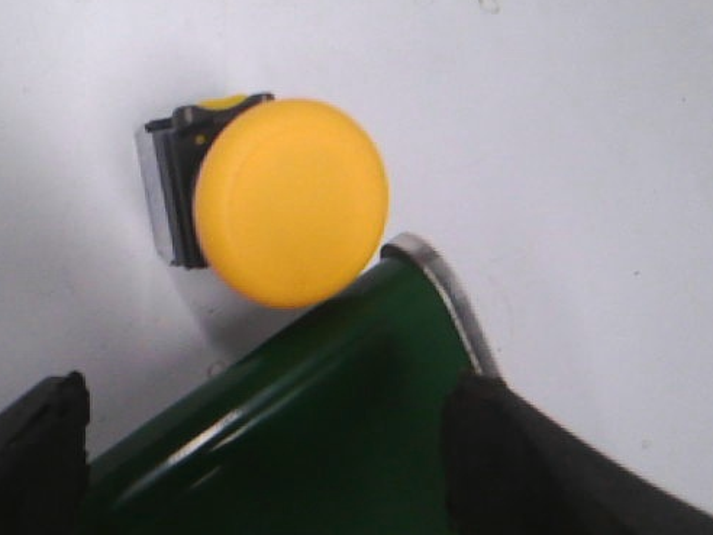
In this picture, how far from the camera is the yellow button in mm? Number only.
132
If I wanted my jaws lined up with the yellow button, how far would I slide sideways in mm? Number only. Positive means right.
5
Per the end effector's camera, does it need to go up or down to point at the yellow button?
up
